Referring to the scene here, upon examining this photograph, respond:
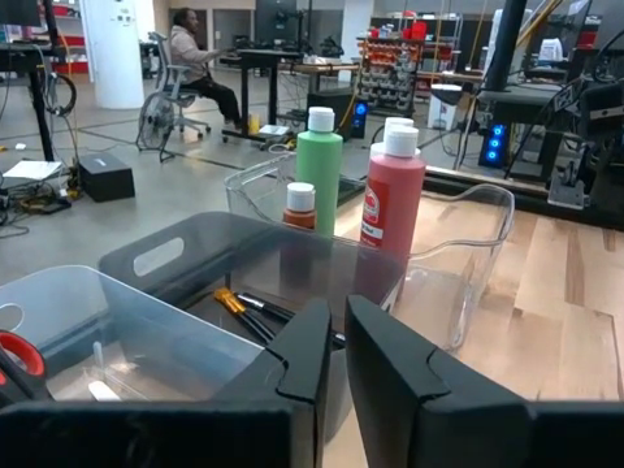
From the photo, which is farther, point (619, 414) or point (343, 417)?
point (343, 417)

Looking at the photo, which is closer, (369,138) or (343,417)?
(343,417)

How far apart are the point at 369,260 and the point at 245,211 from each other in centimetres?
13.4

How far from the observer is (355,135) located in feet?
15.31

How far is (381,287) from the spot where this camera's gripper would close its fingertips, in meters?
0.22

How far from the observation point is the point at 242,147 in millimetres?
4153

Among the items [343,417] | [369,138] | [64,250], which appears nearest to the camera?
[343,417]

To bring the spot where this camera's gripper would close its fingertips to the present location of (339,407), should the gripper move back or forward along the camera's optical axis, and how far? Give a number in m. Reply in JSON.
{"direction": "forward", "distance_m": 0.156}

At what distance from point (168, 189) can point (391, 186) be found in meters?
2.91

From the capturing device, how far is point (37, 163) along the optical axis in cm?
300.5

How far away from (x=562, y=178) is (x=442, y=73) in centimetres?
498.0

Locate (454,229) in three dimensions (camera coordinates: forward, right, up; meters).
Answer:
(0.598, 0.200, 0.006)

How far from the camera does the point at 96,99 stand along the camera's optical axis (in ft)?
16.97

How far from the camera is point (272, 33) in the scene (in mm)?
3844

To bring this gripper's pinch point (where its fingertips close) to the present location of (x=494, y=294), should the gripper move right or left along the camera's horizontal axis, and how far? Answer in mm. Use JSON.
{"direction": "right", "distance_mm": 183}

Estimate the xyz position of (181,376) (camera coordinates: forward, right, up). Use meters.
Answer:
(0.271, -0.086, -0.093)

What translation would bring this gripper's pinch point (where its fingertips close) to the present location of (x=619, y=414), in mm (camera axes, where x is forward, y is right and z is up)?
(-74, 19, 5)

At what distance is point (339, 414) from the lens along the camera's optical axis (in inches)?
10.56

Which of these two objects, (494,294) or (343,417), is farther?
(494,294)

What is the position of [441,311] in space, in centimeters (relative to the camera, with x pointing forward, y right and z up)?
(40.4, 12.3, -7.4)

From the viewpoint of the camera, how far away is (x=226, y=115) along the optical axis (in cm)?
414.9

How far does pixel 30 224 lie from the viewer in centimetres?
240.5

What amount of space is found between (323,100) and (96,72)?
2.73 metres

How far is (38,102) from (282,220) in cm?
303.2

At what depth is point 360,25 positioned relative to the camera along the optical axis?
5069mm

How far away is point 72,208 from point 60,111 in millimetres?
989

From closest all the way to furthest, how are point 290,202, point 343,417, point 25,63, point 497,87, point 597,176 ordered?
point 343,417
point 290,202
point 597,176
point 497,87
point 25,63
